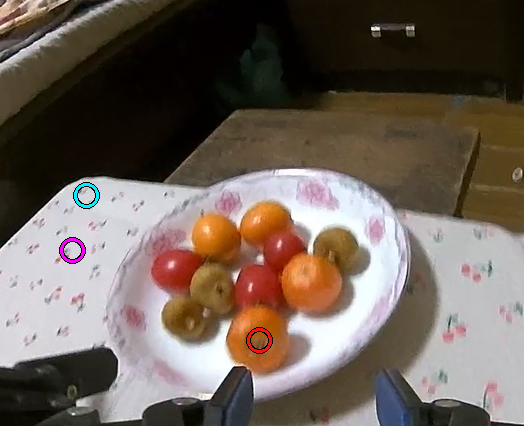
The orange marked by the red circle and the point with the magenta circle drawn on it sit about 0.236 metres from each other.
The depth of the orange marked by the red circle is 0.238 metres.
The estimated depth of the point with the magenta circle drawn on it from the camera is 0.402 metres.
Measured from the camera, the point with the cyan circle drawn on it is 0.470 metres away.
